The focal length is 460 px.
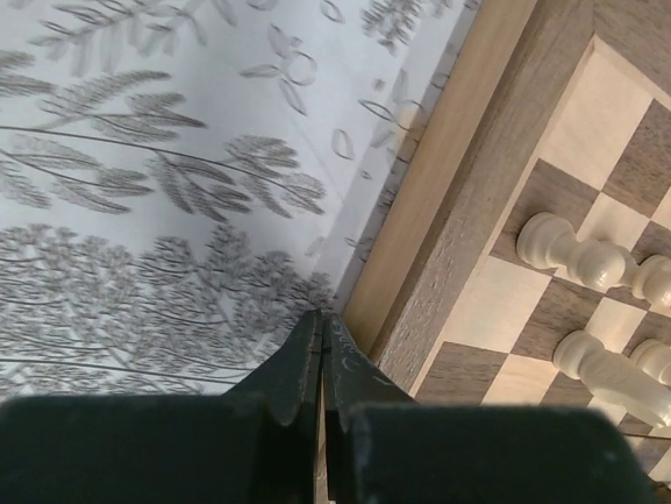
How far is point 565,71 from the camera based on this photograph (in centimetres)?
12.6

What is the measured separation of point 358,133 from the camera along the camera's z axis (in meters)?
0.132

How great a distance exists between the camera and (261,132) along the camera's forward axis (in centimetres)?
12.1

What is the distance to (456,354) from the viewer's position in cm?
16.8

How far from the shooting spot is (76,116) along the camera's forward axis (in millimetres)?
104

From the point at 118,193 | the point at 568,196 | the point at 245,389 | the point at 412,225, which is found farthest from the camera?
the point at 568,196

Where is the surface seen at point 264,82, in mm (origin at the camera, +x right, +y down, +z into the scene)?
(-18, -44, 117)

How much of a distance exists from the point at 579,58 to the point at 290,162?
3.39 inches

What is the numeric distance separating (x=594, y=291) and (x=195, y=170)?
0.157 m

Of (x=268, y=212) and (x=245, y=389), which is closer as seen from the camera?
(x=245, y=389)

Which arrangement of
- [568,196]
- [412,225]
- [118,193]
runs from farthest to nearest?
[568,196] → [412,225] → [118,193]

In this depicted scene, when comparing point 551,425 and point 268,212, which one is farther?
point 268,212

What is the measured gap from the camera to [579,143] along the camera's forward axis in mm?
149

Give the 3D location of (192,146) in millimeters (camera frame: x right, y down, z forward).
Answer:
(-37, -27, 116)

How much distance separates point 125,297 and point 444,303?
9.2 cm

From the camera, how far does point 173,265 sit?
0.127 m

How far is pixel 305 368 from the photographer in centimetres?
9.3

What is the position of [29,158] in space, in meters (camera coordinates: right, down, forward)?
(-0.071, -0.022, 0.104)

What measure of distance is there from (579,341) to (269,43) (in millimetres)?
159

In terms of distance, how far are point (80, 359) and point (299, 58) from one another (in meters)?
0.103

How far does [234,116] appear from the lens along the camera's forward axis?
11.7 cm

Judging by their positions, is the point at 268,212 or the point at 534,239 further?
the point at 534,239

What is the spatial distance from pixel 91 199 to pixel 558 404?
0.371 ft
